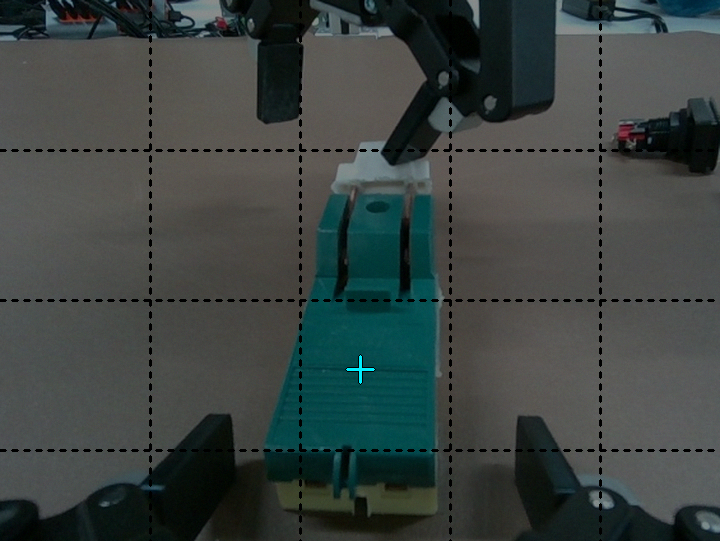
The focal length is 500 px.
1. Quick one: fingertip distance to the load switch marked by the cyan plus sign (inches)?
1.5
